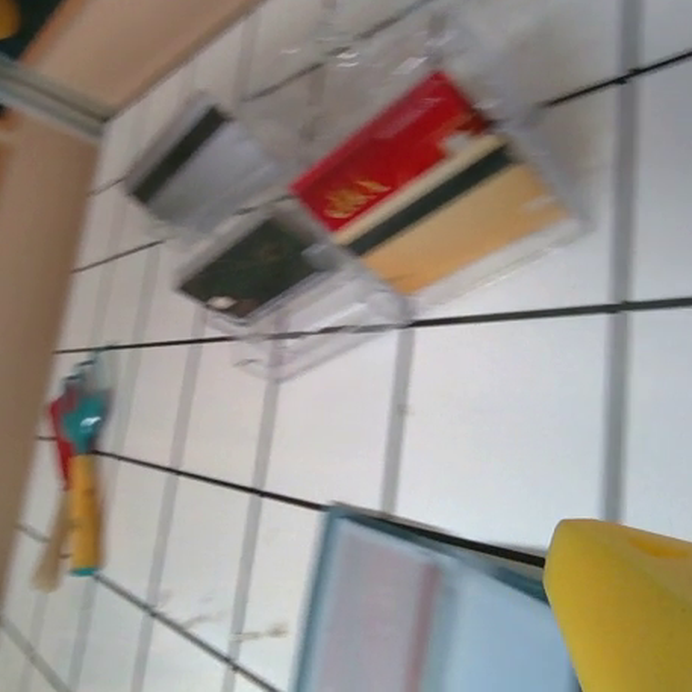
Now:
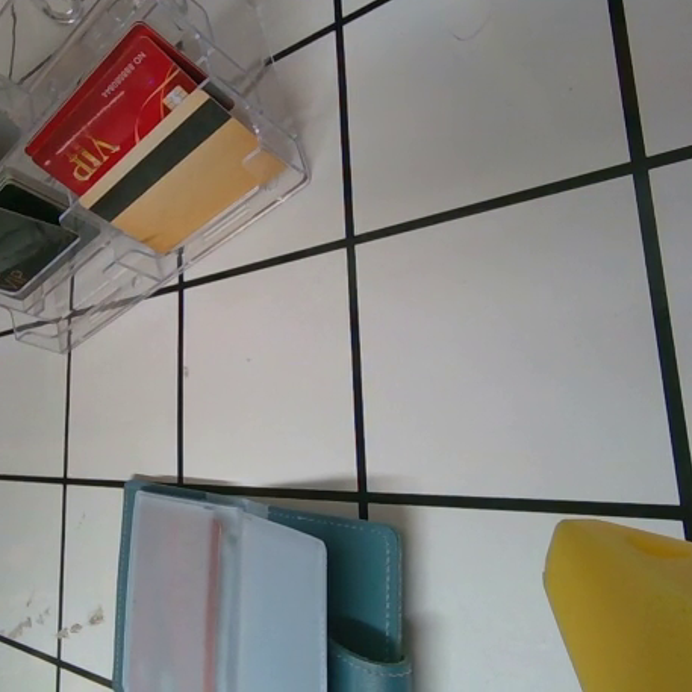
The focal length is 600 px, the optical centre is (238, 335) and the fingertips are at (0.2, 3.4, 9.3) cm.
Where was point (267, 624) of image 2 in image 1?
[483, 686]
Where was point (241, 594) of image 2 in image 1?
[453, 648]
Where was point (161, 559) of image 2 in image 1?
[361, 591]
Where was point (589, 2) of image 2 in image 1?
out of view
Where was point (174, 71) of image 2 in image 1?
[465, 117]
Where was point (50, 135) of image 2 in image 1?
[320, 173]
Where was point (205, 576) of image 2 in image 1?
[411, 619]
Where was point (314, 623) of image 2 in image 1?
out of view
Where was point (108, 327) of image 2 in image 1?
[328, 359]
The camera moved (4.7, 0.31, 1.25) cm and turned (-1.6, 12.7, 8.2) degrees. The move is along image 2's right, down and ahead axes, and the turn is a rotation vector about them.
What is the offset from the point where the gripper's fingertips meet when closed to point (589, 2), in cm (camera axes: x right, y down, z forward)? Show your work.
Same point in image 1: out of view, so can't triangulate
Depth ≈ 19.2 cm
Right of the camera ≈ 11.4 cm
Down from the camera ≈ -10.8 cm
Offset = (right, down, depth) - fingertips = (11.4, -10.8, 19.2) - (0.2, 3.4, 9.3) = (11.2, -14.2, 9.9) cm
Between the fingers? no
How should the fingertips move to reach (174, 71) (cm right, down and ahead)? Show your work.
Same point in image 1: (465, 117)
Lens distortion: small
With the camera's turn undone = (465, 117) rotated by (1.6, -12.7, -8.2) degrees = (292, 90)
Parallax in x = 292 - 174 = 118 px
Pixels from centre = 292 - 238 = 54 px
Depth = (focal length * move right - pixels from centre * move ahead) / parallax = (600 * 4.7 - 54 * 1.25) / 118 = (2820 - 67.5) / 118 = 2752.5 / 118 = 23.3 cm
Right of the camera = (x - centre x) * depth / focal length = (174 - 238) * 23.3 / 600 = -2.5 cm
Down from the camera = (y - centre y) * depth / focal length = (71 - 335) * 23.3 / 600 = -10.3 cm
Offset = (right, down, depth) - fingertips = (-2.5, -10.3, 23.3) - (0.2, 3.4, 9.3) = (-2.7, -13.7, 14.0) cm
Between the fingers? no
